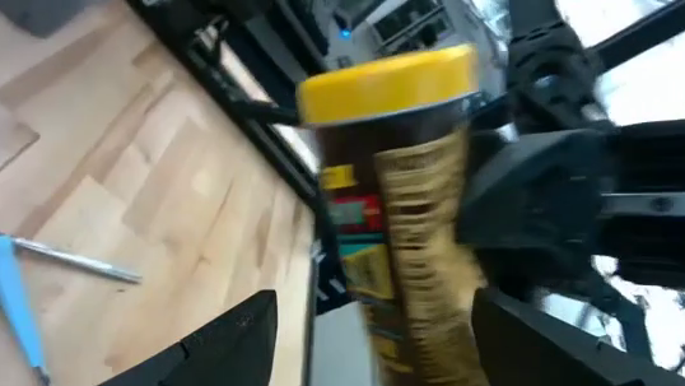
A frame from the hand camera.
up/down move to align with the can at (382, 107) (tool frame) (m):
up by 0.05
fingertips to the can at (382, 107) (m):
0.05
